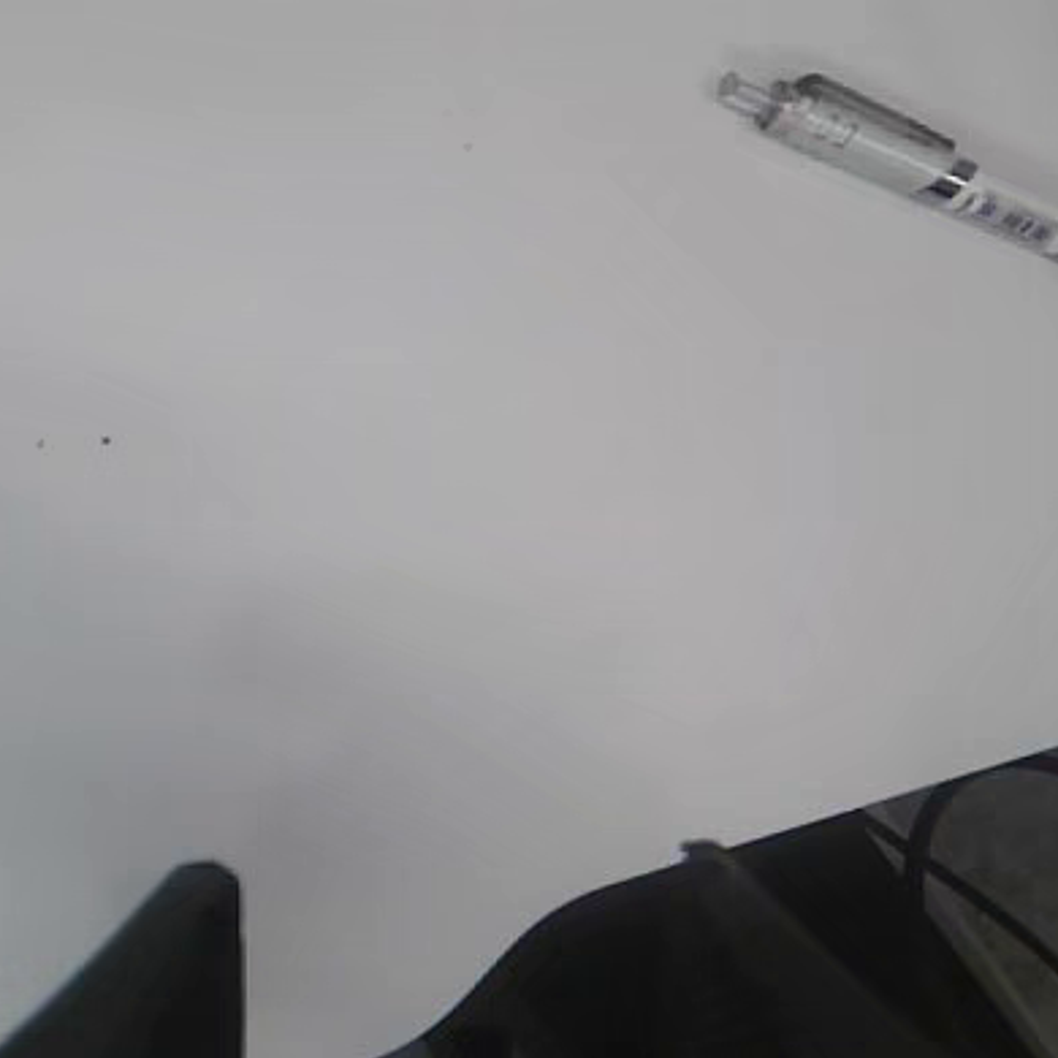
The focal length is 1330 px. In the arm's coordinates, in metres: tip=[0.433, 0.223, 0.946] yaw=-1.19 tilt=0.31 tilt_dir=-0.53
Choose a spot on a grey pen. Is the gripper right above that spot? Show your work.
Grey pen: at (815, 115)
Spot straight below the gripper: (244, 608)
Error right in the picture ≈ 0.126 m
Error up in the picture ≈ 0.107 m
Picture right, in the arm's axes = (cos(yaw), sin(yaw)) = (cos(-1.19), sin(-1.19)) = (0.372, -0.928)
Picture up, in the arm's axes = (-sin(yaw), cos(yaw)) = (0.928, 0.372)
Move = error right · picture right + error up · picture up = 0.126 · (0.372, -0.928) + 0.107 · (0.928, 0.372) = (0.146, -0.077) m
Goal = tip + move = (0.433, 0.223) + (0.146, -0.077) = (0.579, 0.146) m
Length of the move = √(0.146² + (-0.077)²) = 0.165 m
Lined up (within 0.02 m)? 0.165 ≥ 0.02, so no
